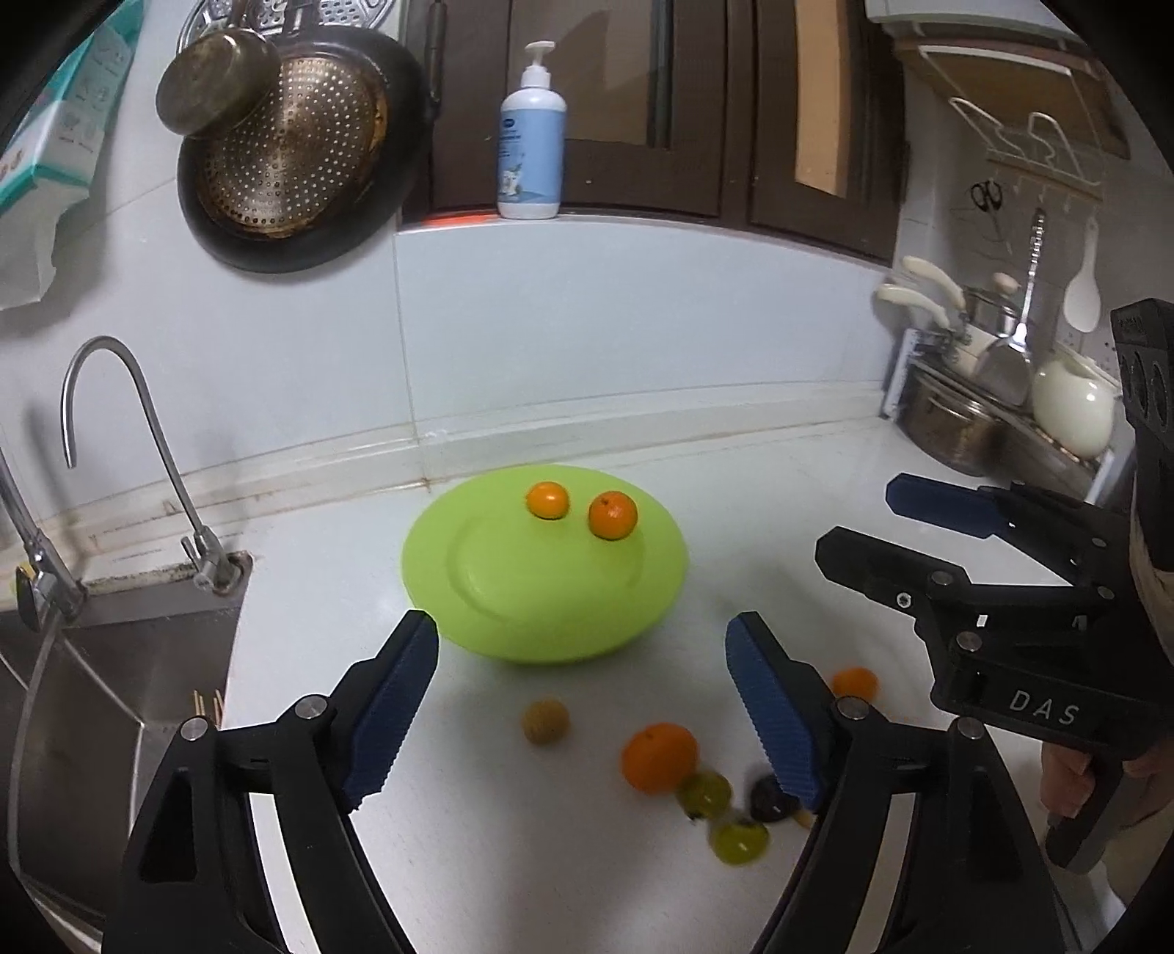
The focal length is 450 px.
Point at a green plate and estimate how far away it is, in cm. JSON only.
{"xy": [514, 610], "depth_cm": 31.0}
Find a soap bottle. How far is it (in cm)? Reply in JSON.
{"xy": [533, 136], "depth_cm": 29.8}
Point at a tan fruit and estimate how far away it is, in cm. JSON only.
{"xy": [545, 721], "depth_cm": 22.5}
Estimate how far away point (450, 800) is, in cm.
19.8
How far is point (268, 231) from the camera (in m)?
0.235
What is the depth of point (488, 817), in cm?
19.3
